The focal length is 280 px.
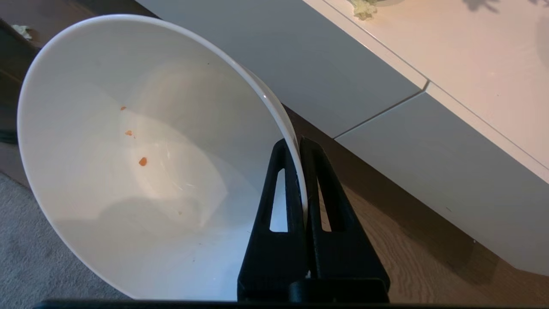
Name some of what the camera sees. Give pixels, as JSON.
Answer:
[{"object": "dish", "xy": [142, 171]}]

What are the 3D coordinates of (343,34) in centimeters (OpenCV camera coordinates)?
(8.7, -15.6, 35.2)

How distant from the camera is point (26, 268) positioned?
57.7 centimetres

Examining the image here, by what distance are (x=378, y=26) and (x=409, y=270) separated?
67.7cm

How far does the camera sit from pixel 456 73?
1.221ft

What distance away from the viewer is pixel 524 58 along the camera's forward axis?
0.40 m

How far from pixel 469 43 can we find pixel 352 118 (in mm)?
205

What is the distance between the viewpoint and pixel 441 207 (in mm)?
636

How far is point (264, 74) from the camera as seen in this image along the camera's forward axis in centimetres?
56.8

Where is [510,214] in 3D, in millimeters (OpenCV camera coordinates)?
(427, 106, 498)

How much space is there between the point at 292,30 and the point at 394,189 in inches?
22.80

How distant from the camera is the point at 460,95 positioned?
0.37m

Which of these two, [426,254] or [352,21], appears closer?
[352,21]

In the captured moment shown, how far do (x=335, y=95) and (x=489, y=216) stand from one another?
397mm

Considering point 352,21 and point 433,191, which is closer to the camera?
point 352,21

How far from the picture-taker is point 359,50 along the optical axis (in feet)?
1.18

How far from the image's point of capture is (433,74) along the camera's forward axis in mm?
364

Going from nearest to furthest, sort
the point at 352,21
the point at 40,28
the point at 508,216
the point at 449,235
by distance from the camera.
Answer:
the point at 352,21 → the point at 508,216 → the point at 40,28 → the point at 449,235
